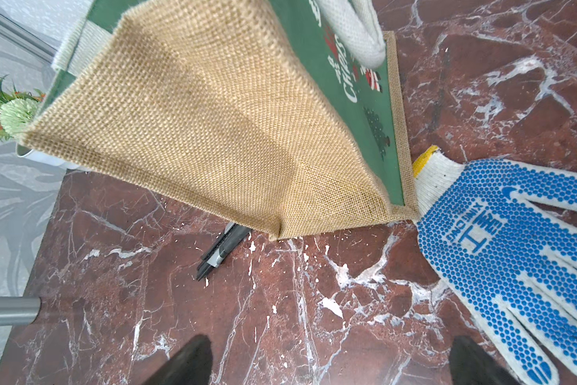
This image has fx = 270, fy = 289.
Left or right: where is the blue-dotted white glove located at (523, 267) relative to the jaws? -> right
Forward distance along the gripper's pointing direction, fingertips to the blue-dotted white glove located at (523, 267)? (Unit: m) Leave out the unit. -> 0.117
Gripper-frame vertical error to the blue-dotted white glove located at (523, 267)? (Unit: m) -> 0.066 down
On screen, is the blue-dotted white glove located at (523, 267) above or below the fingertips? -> above
